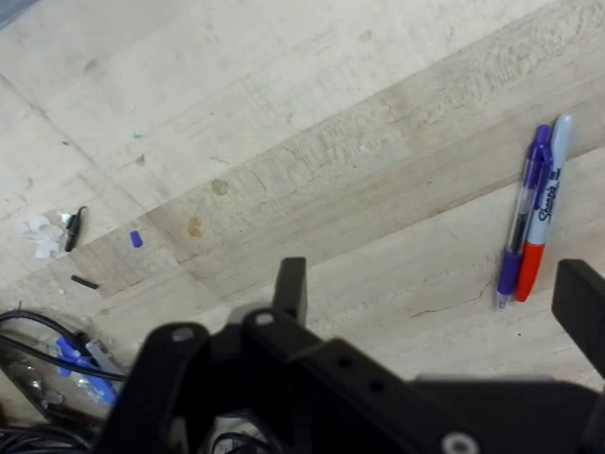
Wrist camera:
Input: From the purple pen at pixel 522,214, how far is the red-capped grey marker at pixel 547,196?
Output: About 2.0 cm.
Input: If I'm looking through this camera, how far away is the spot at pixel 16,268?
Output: About 39.3 cm.
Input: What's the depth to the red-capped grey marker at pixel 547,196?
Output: About 27.9 cm.
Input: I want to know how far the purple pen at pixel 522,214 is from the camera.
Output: About 29.3 cm.
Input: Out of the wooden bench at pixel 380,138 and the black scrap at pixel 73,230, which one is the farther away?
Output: The black scrap.
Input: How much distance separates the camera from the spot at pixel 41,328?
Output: About 42.0 cm.
